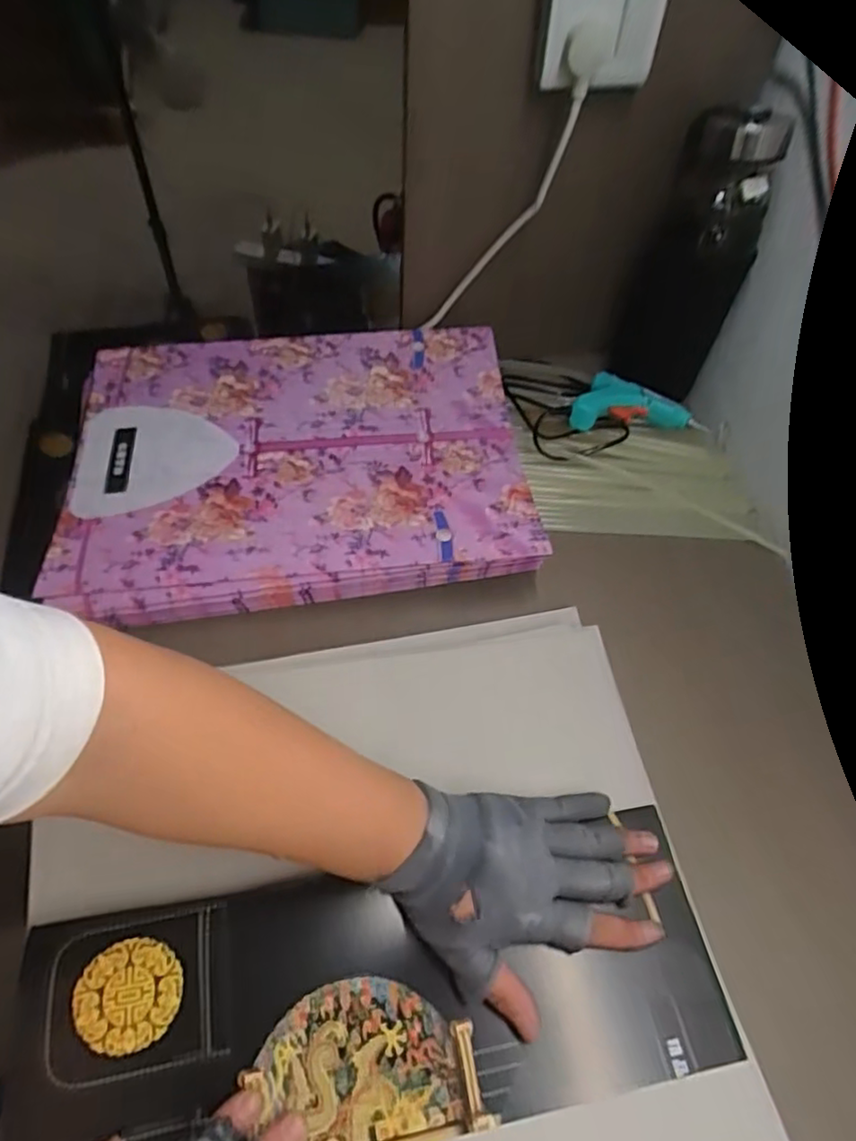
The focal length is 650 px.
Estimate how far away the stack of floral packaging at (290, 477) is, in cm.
58.6
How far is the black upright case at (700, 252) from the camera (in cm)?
59.0
